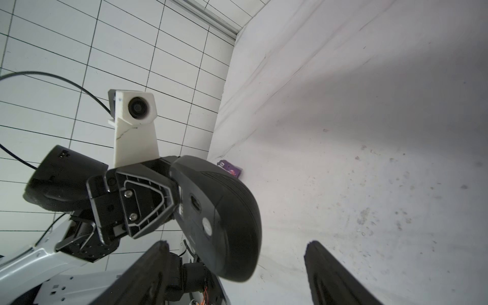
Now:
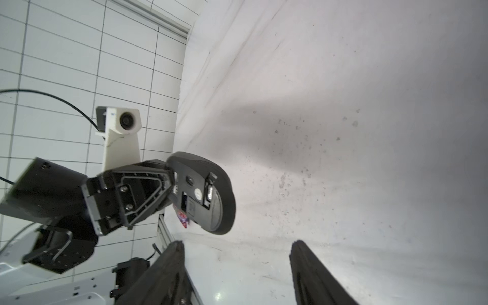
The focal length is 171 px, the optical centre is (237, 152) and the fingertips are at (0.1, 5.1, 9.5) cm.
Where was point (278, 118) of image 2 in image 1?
[362, 143]
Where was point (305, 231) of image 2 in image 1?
[396, 284]
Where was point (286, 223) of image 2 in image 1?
[366, 266]
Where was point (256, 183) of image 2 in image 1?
[322, 209]
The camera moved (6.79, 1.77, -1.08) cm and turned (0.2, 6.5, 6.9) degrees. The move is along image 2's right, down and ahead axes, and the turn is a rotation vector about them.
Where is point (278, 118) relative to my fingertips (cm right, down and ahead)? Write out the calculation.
In image 1: (362, 143)
Lens distortion: small
Corrected for the turn = (362, 143) rotated by (-0.2, -6.5, -6.9) degrees = (333, 131)
Parallax in x = 333 - 278 = 55 px
Pixels from centre = 333 - 237 = 96 px
Depth = (focal length · move right - pixels from centre · move ahead) / parallax = (171 · 6.79 - 96 · (-1.08)) / 55 = (1161.09 - (-103.68)) / 55 = 1264.77 / 55 = 23.0 cm
Right of the camera ≈ 5.5 cm
Down from the camera ≈ -4.3 cm
From the fingertips = (right, down, depth) - fingertips = (5.5, -4.3, 23.0) - (0.1, 5.1, 9.5) = (5.4, -9.4, 13.5) cm
Would closing now pinch that exact spot? no
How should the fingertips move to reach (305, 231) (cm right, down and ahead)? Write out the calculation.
In image 1: (396, 284)
Lens distortion: small
Corrected for the turn = (396, 284) rotated by (-0.2, -6.5, -6.9) degrees = (376, 255)
Parallax in x = 376 - 305 = 71 px
Pixels from centre = 376 - 237 = 139 px
Depth = (focal length · move right - pixels from centre · move ahead) / parallax = (171 · 6.79 - 139 · (-1.08)) / 71 = (1161.09 - (-150.12)) / 71 = 1311.21 / 71 = 18.5 cm
Right of the camera ≈ 7.4 cm
Down from the camera ≈ 8.0 cm
From the fingertips = (right, down, depth) - fingertips = (7.4, 8.0, 18.5) - (0.1, 5.1, 9.5) = (7.3, 2.9, 9.0) cm
Would closing now pinch that exact spot? no
